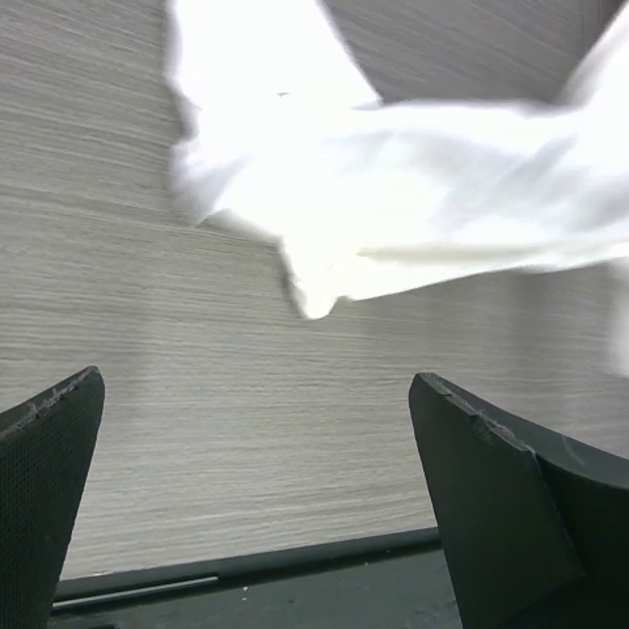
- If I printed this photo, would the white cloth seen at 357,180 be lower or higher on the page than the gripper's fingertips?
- Higher
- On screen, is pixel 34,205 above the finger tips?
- Yes
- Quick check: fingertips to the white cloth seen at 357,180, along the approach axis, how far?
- 26.4 cm
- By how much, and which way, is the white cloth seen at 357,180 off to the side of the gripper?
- Right: 7.3 cm
